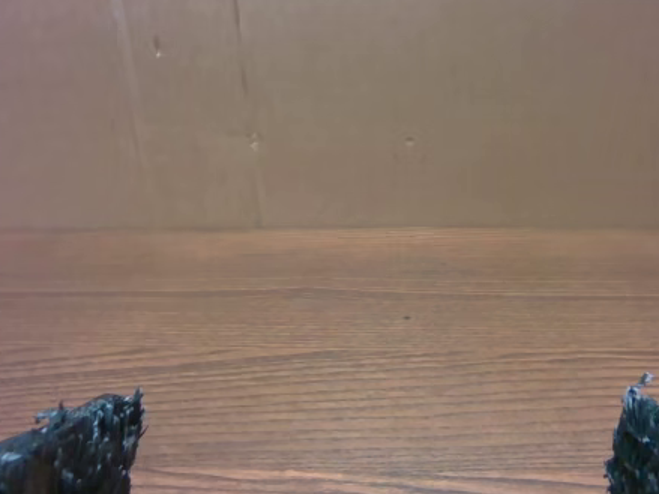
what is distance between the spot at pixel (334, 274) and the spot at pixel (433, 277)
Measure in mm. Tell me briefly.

Somewhere around 106 mm.

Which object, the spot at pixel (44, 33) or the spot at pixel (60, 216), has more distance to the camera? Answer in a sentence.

The spot at pixel (60, 216) is further away.

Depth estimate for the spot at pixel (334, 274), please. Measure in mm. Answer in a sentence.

The camera is 530 mm from the spot at pixel (334, 274).

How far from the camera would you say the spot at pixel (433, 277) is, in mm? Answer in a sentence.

I'd estimate 511 mm.

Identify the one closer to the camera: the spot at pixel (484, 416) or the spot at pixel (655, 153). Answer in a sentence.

The spot at pixel (484, 416) is closer.

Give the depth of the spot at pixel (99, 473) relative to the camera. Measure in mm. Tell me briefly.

About 87 mm from the camera.

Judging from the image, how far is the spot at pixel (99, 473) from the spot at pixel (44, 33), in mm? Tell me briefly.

Just about 653 mm.

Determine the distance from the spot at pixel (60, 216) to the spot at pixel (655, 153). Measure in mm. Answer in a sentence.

The distance is about 779 mm.

